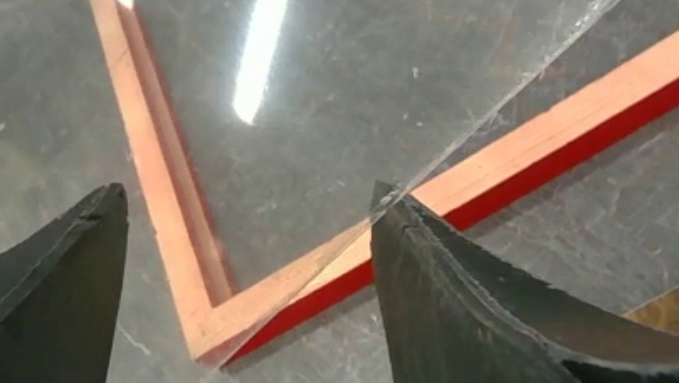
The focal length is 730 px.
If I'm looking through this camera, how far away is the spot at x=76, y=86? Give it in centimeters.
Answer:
About 41.8cm
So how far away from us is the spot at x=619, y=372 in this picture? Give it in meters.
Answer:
About 0.052m
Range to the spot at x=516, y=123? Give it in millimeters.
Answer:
About 300mm
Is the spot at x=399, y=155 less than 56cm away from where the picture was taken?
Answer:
Yes
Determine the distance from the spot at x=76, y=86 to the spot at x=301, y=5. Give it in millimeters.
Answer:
About 150mm
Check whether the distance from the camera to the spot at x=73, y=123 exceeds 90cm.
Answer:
No
